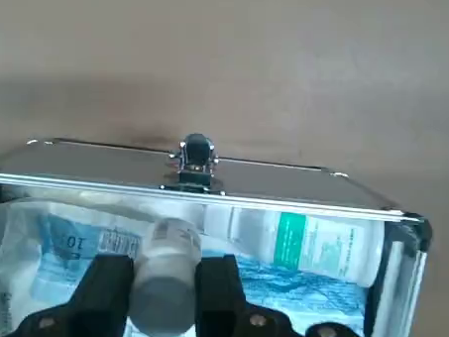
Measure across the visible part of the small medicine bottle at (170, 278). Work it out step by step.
True size ≈ 2.0 cm
Opposite edges: (135, 275), (194, 281)
Size in the image = √((194 - 135)² + (281 - 275)²) = 59 px
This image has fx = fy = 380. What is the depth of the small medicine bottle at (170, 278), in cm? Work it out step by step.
Distance from the camera = focal length · true size / size in the image = 380 · 2.0 / 59 = 12.9 cm
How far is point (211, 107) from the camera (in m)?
0.303
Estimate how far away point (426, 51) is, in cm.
29.7
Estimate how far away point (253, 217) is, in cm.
21.7
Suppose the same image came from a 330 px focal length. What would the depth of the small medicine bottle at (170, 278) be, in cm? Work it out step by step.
Distance from the camera = focal length · true size / size in the image = 330 · 2.0 / 59 = 11.2 cm
